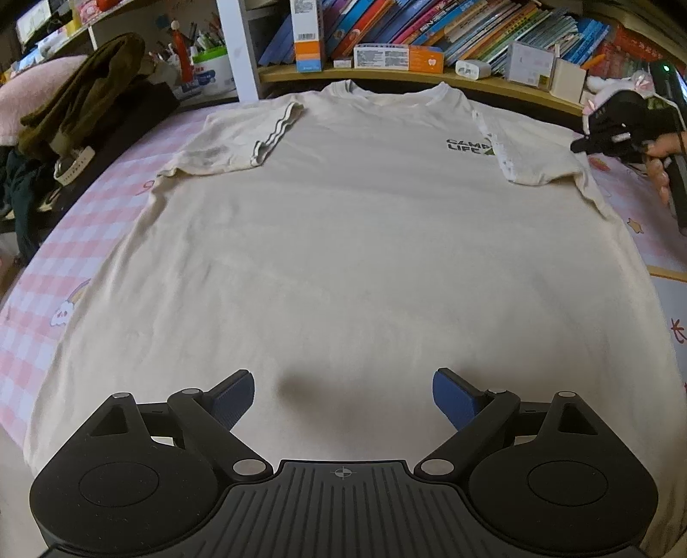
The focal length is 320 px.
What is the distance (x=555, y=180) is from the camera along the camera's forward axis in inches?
11.32

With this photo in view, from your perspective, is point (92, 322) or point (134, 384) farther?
point (92, 322)

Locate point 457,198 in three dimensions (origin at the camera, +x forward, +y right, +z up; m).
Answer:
(0.265, 0.099, 0.088)

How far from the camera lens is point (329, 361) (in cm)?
18.3

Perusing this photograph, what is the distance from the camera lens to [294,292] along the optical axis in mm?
214

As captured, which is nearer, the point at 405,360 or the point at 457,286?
the point at 405,360

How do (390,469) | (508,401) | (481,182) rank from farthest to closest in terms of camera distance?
(481,182), (508,401), (390,469)

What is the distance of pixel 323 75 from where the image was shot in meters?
0.437

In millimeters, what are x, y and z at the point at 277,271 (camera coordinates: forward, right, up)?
(225, -49, 19)

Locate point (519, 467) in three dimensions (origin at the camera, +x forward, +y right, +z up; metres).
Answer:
(0.055, 0.037, -0.036)

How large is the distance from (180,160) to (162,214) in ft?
0.229

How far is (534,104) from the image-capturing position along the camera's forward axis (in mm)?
400

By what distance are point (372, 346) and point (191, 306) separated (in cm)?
13.0

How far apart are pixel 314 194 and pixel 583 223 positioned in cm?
26.0

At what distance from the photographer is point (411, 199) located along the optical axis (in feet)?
0.869

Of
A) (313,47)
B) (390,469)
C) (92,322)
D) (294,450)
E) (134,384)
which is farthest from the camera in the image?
(313,47)

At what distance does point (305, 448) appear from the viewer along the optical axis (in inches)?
6.10

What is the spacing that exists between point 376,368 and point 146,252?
0.743 feet

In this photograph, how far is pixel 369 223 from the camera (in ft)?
0.817

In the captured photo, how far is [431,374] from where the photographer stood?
0.174m

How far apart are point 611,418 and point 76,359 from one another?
38.7 centimetres

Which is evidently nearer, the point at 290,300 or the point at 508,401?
the point at 508,401

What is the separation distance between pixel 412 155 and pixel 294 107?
0.199 m
